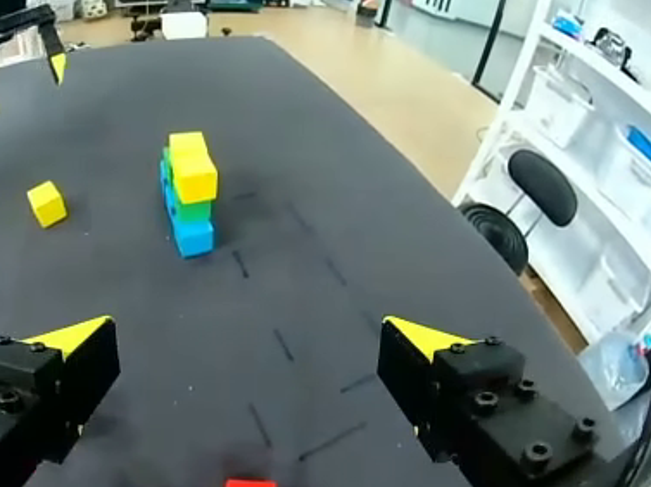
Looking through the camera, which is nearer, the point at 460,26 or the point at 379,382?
the point at 379,382

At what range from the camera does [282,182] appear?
426mm

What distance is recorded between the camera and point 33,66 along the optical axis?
0.487 meters

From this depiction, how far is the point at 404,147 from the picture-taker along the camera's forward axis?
2.109m

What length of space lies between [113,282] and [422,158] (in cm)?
201.8

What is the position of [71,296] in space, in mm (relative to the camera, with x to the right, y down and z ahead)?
(-216, 53, 260)

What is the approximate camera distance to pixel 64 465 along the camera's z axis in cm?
17.3

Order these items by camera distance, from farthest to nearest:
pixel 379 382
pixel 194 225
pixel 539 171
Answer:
pixel 539 171 → pixel 194 225 → pixel 379 382

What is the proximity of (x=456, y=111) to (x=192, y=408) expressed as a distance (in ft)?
9.746

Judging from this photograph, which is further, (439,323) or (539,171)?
(539,171)

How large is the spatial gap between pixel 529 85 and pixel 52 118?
3683mm

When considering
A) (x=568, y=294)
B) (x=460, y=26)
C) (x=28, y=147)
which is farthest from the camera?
(x=460, y=26)

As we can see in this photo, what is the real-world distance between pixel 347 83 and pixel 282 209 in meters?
2.458

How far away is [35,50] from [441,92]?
3.407m

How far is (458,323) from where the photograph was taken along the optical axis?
1.139 ft

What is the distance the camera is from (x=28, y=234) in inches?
11.03

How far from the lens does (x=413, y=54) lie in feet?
11.577

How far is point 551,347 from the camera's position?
0.350 m

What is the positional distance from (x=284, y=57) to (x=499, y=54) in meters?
3.311

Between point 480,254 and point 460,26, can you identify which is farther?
point 460,26

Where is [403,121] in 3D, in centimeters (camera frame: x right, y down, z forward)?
(54.3, -79.9, 233.1)

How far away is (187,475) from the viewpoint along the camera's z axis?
0.664 feet

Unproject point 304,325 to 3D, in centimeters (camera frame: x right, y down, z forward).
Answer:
(-1.6, 7.1, 30.9)
